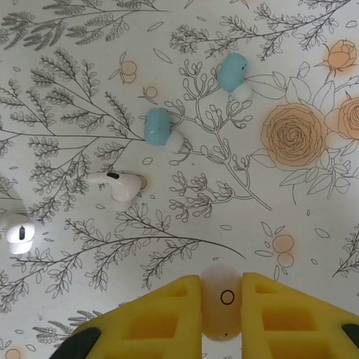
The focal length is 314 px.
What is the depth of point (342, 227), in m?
0.187
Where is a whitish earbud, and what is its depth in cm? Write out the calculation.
Location: (220, 319)
Endpoints: (220, 265), (220, 340)
Size in pixels = 340 − 265 = 75 px
Actual size ≈ 2.0 cm
Distance = focal length × actual size ÷ size in pixels = 314 × 2.0 ÷ 75 = 8.4 cm
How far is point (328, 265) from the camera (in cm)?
18.7
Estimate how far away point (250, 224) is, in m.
0.188
